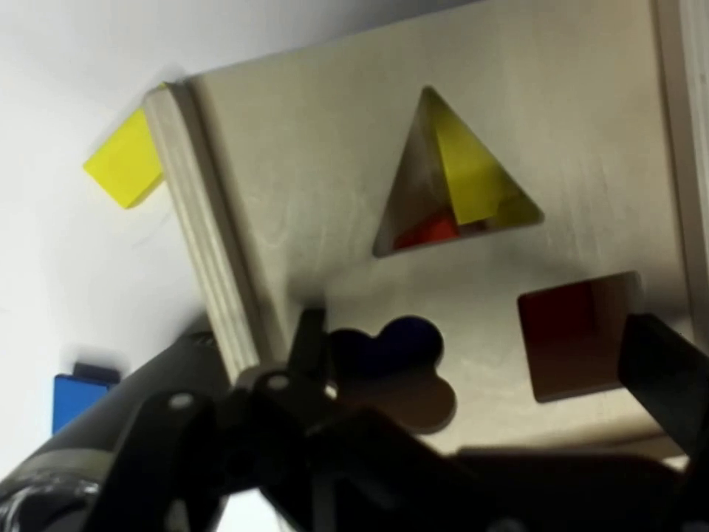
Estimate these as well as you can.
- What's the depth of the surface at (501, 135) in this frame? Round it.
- About 14 cm.
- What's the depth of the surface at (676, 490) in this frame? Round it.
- About 8 cm.
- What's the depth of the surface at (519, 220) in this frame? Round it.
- About 15 cm.
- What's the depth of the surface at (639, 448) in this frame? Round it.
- About 15 cm.
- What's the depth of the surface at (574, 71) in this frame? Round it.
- About 14 cm.
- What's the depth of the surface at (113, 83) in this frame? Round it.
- About 27 cm.
